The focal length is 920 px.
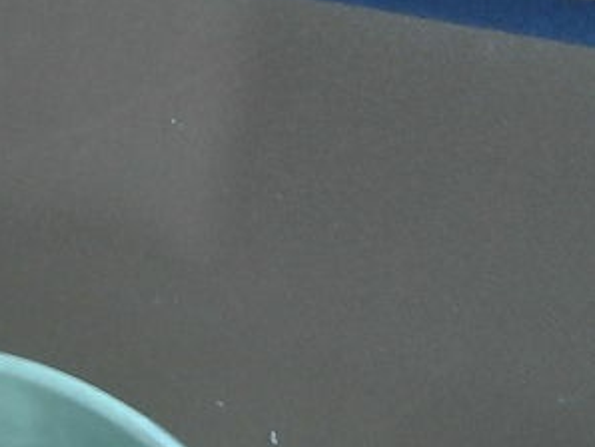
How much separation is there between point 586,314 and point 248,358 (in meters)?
0.072

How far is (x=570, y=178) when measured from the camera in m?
0.200

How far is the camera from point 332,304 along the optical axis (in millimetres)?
200

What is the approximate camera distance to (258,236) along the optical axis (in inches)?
7.97

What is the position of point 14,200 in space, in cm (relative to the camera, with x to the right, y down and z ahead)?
(-6.4, -0.5, 20.6)

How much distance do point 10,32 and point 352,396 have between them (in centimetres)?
11.2

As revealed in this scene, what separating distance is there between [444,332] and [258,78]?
0.224 ft

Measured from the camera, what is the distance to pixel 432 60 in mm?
203

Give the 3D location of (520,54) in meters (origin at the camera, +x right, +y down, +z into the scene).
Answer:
(0.047, -0.036, 0.202)

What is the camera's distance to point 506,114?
0.660ft

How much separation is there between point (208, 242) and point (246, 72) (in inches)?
1.52

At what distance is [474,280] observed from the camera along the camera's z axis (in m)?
0.199

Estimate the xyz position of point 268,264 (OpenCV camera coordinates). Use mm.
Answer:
(-6, 9, 202)

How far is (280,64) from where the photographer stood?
20.5 cm

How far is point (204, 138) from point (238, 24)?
0.087 feet

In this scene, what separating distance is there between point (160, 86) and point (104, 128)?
0.052 feet

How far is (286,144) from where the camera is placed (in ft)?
0.668

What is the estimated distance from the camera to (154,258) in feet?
0.667
